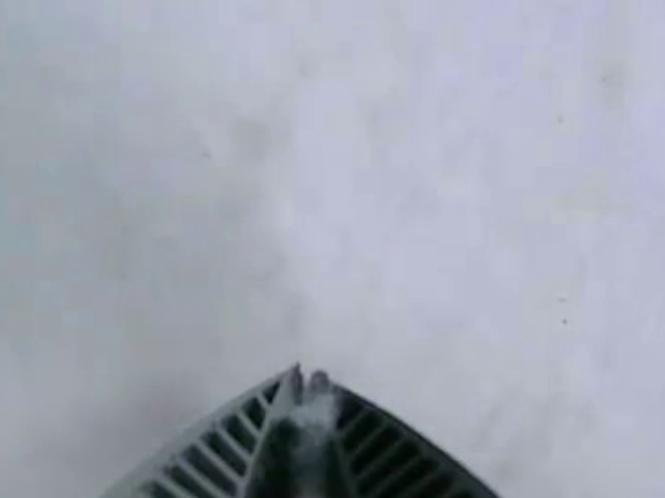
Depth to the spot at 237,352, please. 6.0 in
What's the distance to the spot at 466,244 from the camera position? 5.9 in
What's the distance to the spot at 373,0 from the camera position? 5.8 in
